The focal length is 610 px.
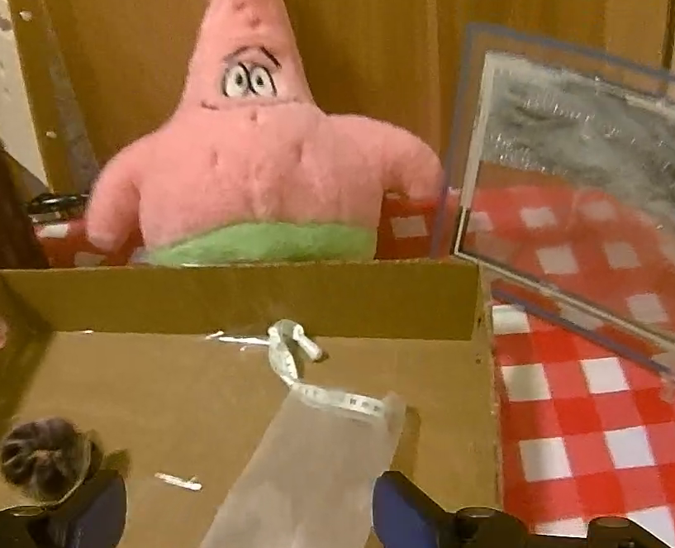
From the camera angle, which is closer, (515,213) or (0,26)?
(515,213)

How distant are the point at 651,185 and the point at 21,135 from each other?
3.422 feet

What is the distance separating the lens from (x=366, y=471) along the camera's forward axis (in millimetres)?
310

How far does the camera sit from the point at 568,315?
388 millimetres

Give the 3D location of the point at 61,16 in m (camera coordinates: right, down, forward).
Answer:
(-0.211, -0.212, 0.428)

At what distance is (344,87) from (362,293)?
7.36 inches

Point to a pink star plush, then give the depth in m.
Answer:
[252, 153], 0.358 m

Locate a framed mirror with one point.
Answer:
(615,202)

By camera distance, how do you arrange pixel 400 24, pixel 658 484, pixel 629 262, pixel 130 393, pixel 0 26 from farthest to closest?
pixel 0 26
pixel 400 24
pixel 130 393
pixel 629 262
pixel 658 484

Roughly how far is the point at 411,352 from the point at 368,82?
0.717ft

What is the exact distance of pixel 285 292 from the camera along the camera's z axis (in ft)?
1.252

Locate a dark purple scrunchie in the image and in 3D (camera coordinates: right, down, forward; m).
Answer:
(43, 446), at (-0.165, 0.096, 0.312)

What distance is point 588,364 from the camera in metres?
0.371

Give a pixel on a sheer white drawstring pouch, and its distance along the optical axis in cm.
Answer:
(310,500), 30.1 cm

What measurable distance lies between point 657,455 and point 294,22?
381 millimetres

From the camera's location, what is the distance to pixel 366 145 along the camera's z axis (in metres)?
0.394

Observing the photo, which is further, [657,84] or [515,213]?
[515,213]

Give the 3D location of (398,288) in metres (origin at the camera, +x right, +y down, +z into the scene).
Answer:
(0.037, 0.009, 0.370)

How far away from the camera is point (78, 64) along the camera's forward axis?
456mm

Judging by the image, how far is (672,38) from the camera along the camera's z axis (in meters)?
0.433

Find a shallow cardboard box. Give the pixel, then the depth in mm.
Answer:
(235, 297), 388 mm

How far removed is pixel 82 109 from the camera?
0.484 meters
